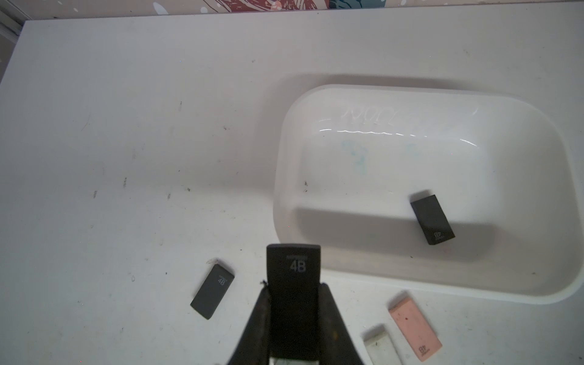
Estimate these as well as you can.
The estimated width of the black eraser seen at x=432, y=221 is 3 centimeters.
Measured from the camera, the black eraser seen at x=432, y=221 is 21 centimeters away.
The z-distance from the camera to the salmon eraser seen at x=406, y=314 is 20 centimeters.
